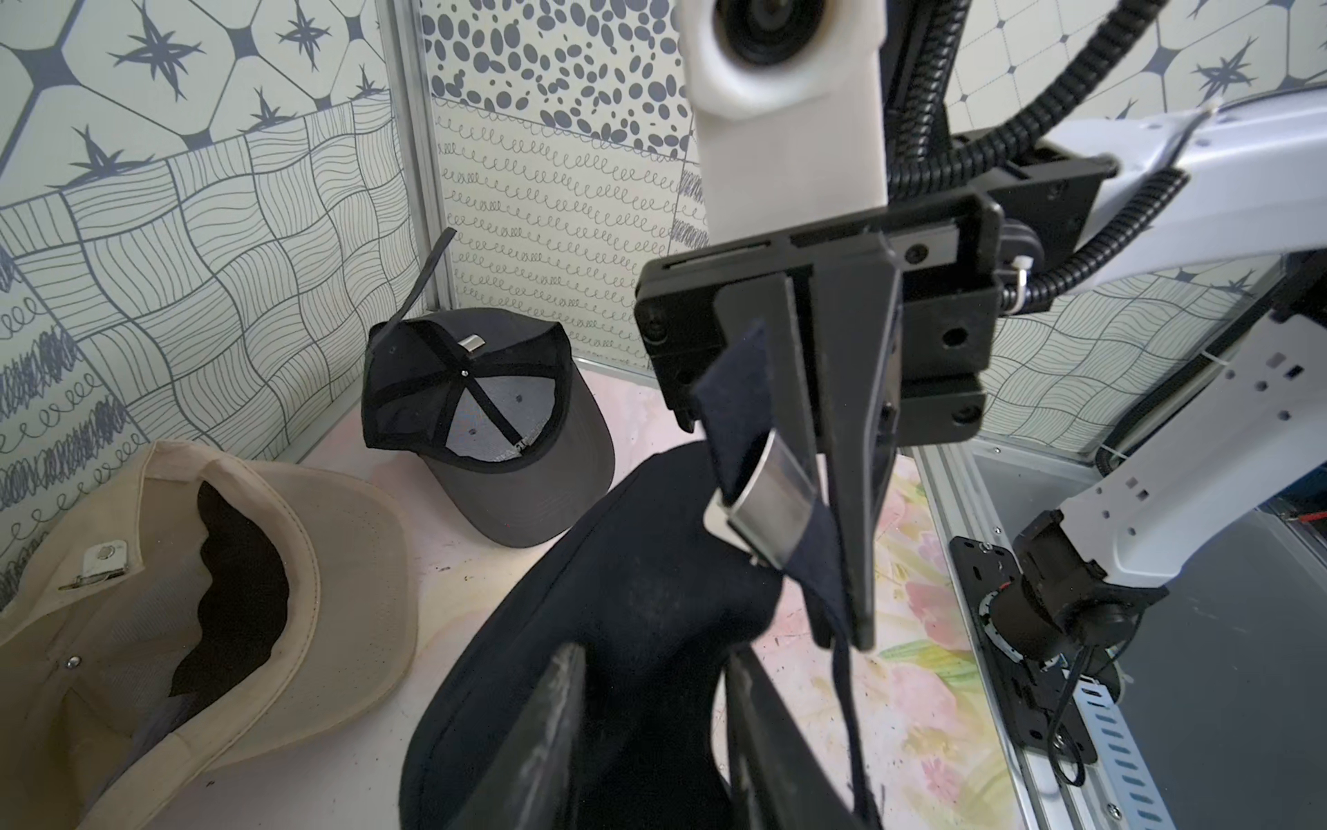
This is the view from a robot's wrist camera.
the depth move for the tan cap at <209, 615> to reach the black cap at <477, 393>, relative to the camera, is farther
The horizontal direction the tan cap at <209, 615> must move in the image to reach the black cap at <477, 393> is right.
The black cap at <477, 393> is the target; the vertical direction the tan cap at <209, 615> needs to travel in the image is up.
